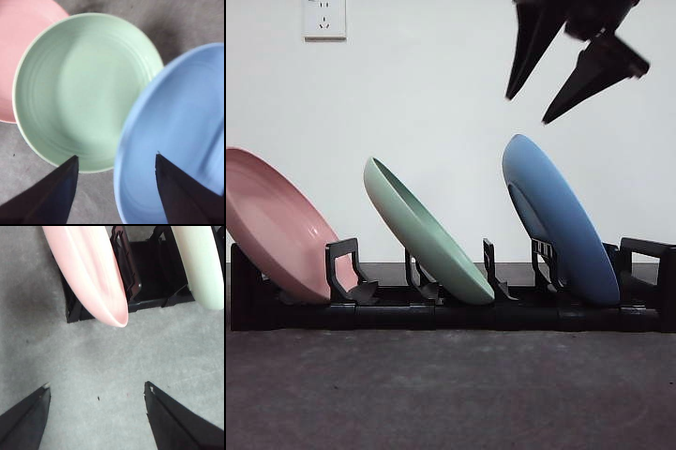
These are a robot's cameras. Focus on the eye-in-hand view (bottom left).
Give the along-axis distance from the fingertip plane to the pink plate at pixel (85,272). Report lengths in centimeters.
6.5cm

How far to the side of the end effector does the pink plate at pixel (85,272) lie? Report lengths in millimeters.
10mm left

